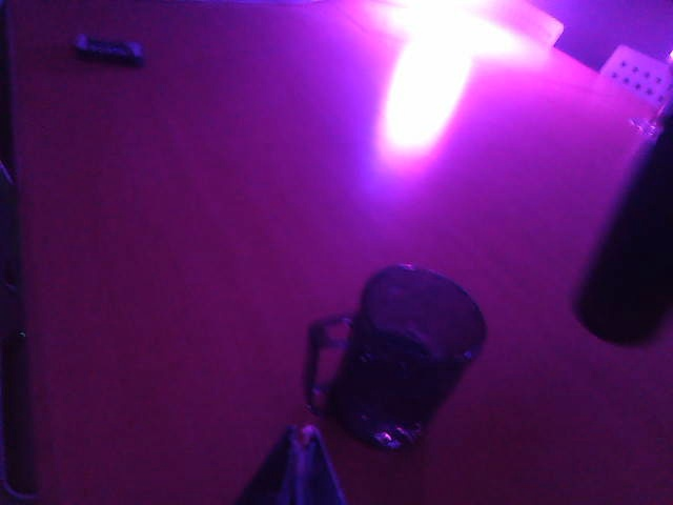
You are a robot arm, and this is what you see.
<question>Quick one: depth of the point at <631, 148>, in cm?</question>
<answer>87.5 centimetres</answer>
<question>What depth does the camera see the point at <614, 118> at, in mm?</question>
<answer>1000 millimetres</answer>
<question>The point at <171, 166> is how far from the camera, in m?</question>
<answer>0.490 metres</answer>
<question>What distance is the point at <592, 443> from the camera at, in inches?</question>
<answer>13.8 inches</answer>
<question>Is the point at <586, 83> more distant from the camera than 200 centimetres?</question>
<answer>no</answer>
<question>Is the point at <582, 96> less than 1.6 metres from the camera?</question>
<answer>yes</answer>
